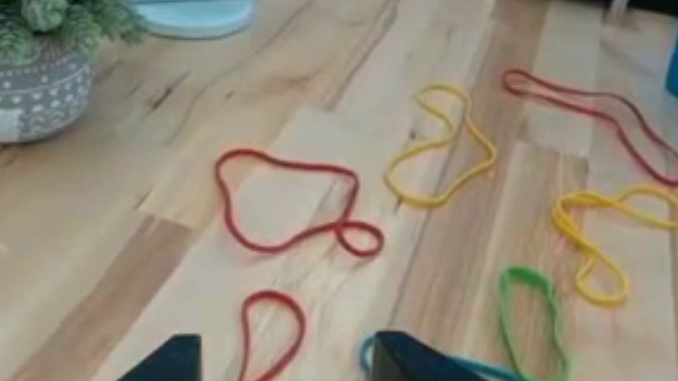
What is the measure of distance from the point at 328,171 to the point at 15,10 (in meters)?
0.185

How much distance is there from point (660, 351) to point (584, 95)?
24.8 centimetres

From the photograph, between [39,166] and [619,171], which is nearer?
[39,166]

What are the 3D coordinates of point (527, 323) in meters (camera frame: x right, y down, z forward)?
(0.083, 0.060, 0.357)

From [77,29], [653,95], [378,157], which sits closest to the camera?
[77,29]

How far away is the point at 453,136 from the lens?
0.489 meters

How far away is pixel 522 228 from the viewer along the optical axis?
0.419m

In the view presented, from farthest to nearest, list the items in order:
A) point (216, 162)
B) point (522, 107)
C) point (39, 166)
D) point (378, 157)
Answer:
point (522, 107) > point (378, 157) > point (216, 162) > point (39, 166)

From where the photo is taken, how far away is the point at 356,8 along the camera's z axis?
64.4cm

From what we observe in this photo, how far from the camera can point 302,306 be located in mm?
342

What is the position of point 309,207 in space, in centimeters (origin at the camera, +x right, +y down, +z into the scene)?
(-1.7, 0.9, 40.6)

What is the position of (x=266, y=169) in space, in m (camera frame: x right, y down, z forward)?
(-0.041, -0.012, 0.428)

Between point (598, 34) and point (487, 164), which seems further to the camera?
point (598, 34)

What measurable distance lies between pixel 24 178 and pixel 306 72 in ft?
0.719

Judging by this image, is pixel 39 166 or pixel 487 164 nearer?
pixel 39 166

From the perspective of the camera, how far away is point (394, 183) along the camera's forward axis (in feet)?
1.429

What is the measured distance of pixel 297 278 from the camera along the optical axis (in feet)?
1.172

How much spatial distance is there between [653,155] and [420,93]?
147 millimetres

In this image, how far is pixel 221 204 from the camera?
0.394 meters

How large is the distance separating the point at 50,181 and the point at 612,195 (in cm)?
31.2

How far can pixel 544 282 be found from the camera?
383 mm

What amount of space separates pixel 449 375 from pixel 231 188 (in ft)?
1.063

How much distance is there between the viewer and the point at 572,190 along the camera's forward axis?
45.9cm
